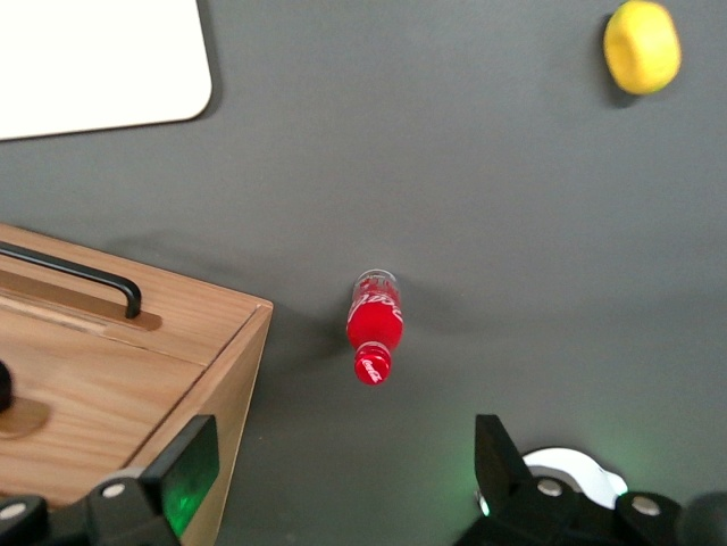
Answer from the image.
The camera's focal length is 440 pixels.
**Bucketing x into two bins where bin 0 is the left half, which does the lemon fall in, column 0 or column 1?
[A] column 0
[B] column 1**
B

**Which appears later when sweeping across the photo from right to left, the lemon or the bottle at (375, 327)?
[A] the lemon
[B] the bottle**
B

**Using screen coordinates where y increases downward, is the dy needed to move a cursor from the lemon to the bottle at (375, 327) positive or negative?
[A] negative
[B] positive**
B

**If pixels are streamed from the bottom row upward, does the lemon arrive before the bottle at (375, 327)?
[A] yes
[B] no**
B

